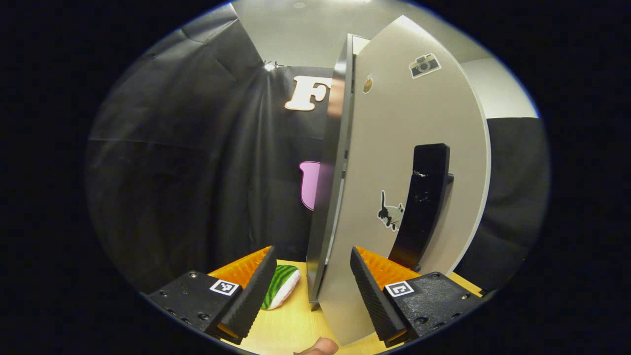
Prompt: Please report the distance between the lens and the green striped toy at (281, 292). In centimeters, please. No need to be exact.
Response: 38 cm

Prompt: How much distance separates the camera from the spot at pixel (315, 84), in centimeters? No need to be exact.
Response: 80 cm

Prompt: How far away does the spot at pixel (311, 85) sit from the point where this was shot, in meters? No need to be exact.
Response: 0.80 m

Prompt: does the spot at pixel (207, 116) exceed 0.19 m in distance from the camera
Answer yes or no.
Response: yes

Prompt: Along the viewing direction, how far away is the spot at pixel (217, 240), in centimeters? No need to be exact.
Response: 57 cm

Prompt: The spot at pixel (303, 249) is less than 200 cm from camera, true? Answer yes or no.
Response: yes

